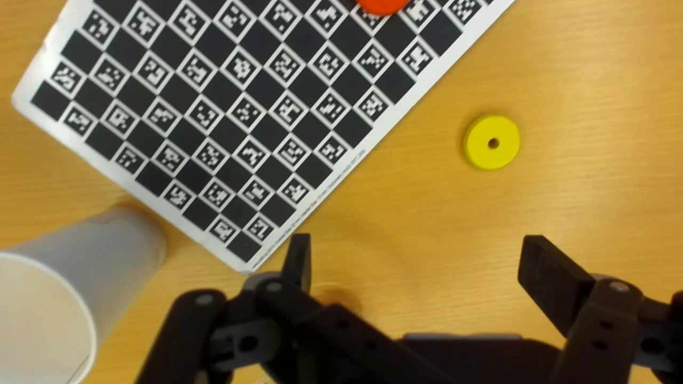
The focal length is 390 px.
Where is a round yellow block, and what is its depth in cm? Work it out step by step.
Position in the image: (492, 135)
Edges: (463, 142), (519, 142)
Size in the image = 519 - 463 = 56 px
Real size ≈ 3.7 cm
Depth = focal length · real size / size in the image = 390 · 3.7 / 56 = 25.8 cm
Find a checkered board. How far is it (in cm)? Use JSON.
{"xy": [224, 102], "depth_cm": 25.9}
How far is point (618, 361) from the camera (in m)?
0.080
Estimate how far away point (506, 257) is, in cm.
29.9
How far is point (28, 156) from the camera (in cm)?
29.1
